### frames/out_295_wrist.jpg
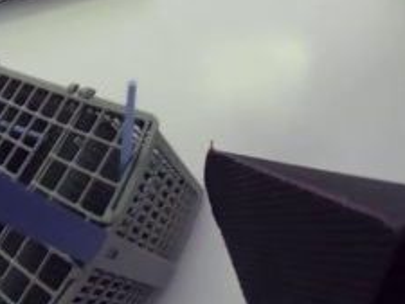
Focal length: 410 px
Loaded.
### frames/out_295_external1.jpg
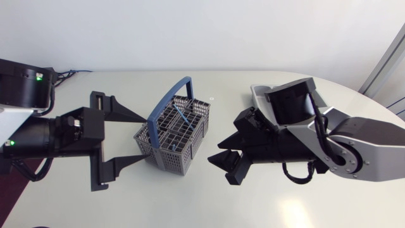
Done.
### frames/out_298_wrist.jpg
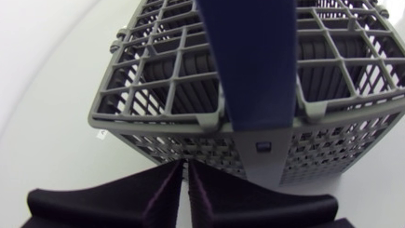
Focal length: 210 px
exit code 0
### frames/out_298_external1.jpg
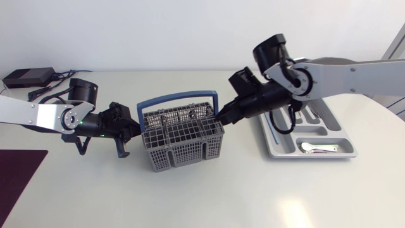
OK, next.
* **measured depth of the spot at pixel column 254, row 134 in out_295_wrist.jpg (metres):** 0.327
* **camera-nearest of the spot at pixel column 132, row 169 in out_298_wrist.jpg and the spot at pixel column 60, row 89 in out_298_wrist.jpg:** spot at pixel column 132, row 169 in out_298_wrist.jpg
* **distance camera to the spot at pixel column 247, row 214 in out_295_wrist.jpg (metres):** 0.092
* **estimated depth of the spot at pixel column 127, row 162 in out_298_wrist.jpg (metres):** 0.212
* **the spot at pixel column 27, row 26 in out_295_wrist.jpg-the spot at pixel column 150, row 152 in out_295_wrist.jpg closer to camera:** spot at pixel column 150, row 152 in out_295_wrist.jpg
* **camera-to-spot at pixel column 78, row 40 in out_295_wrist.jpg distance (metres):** 0.428
